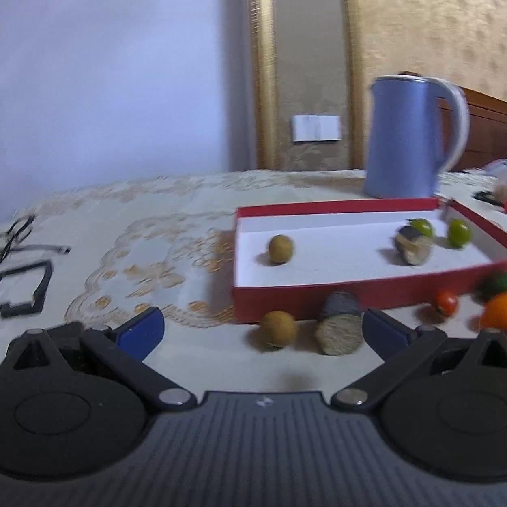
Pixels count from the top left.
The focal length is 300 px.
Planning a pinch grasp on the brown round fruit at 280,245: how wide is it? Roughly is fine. 26 millimeters
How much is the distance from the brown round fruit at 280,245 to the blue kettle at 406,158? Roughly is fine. 320 millimeters
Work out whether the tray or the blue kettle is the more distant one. the blue kettle
